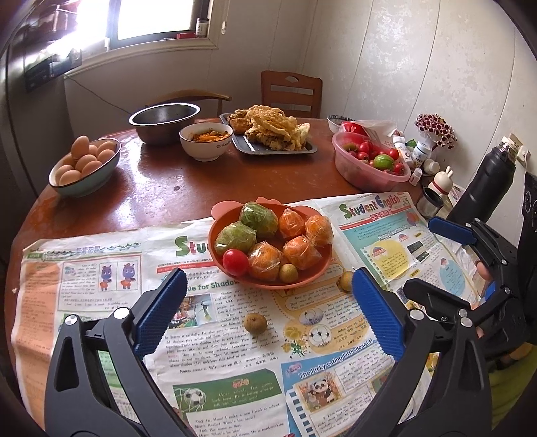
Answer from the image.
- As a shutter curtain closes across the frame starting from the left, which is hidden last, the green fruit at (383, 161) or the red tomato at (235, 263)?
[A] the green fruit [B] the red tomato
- A
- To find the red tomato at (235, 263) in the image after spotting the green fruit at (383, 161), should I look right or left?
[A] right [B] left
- B
